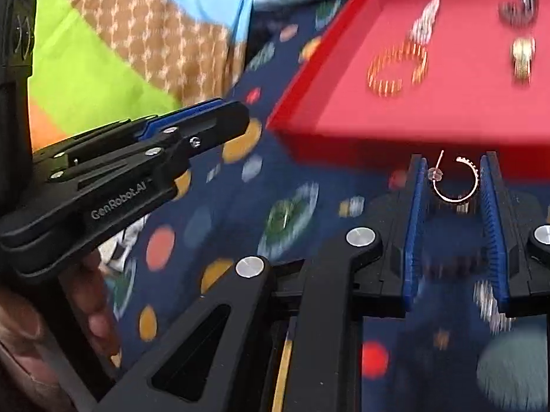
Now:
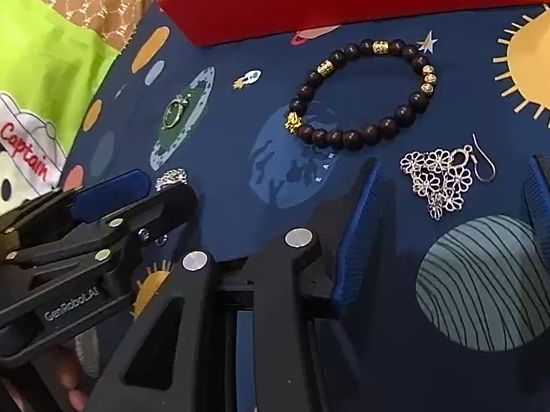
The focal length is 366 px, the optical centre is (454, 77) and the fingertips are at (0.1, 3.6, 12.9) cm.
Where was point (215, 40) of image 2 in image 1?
[315, 162]
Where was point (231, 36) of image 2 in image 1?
[331, 163]
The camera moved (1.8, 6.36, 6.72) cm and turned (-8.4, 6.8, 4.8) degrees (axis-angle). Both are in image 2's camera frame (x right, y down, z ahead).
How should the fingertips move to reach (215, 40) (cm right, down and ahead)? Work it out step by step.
In image 1: (315, 162)
Lens distortion: too large to triangulate
Depth ≈ 20.5 cm
Right of the camera ≈ -16.0 cm
Down from the camera ≈ -2.5 cm
Offset = (right, down, depth) − fingertips = (-16.0, -2.5, 20.5) − (0.1, 3.6, 12.9) = (-16.1, -6.1, 7.6) cm
Between the fingers? no
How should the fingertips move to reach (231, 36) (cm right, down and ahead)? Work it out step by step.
In image 1: (331, 163)
Lens distortion: too large to triangulate
Depth ≈ 20.1 cm
Right of the camera ≈ -14.3 cm
Down from the camera ≈ -2.7 cm
Offset = (right, down, depth) − fingertips = (-14.3, -2.7, 20.1) − (0.1, 3.6, 12.9) = (-14.4, -6.3, 7.2) cm
Between the fingers? no
